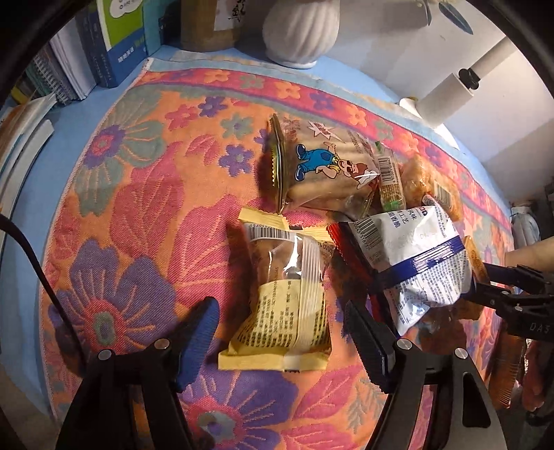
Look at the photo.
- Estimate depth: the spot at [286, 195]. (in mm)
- 125 millimetres
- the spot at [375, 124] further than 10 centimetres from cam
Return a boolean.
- true
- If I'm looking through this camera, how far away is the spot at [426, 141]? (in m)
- 0.193 metres
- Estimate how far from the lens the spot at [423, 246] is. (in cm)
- 10.5 centimetres
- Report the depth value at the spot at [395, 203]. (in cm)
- 13.1 centimetres
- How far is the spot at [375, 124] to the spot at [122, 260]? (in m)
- 0.262 metres
